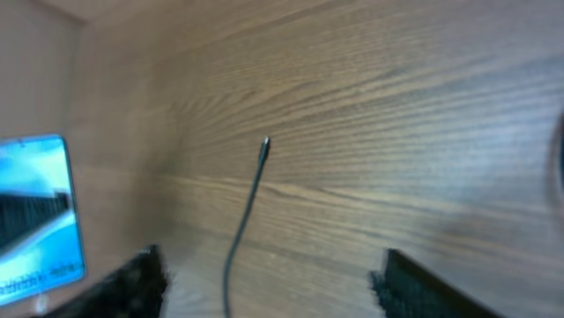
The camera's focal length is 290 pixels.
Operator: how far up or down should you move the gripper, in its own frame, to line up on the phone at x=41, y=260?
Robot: down by 5.1 in
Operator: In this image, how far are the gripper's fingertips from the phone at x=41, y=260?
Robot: 11.5 in
